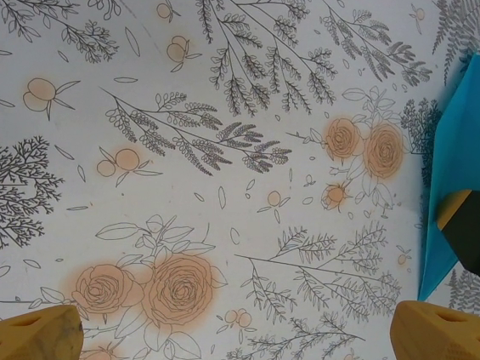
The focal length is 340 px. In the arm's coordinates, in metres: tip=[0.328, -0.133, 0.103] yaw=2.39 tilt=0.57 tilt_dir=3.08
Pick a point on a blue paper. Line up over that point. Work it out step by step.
Blue paper: pixel (469, 135)
Where the gripper would land: (157, 246)
Offset right in the image ≈ 0.250 m
Offset up in the image ≈ 0.062 m
Image right, in the arm's axes = (cos(yaw), sin(yaw)) = (cos(2.39), sin(2.39)) = (-0.731, 0.683)
Image up, in the arm's axes = (-sin(yaw), cos(yaw)) = (-0.683, -0.731)
Move = offset right × image right + offset up × image up = 0.250 × (-0.731, 0.683) + 0.062 × (-0.683, -0.731) = (-0.225, 0.125) m
Target = tip + move = (0.328, -0.133) + (-0.225, 0.125) = (0.103, -0.008) m
Length of the move = √((-0.225)² + 0.125²) = 0.257 m
Lined up to begin with (within 0.02 m)? 0.257 ≥ 0.02, so no
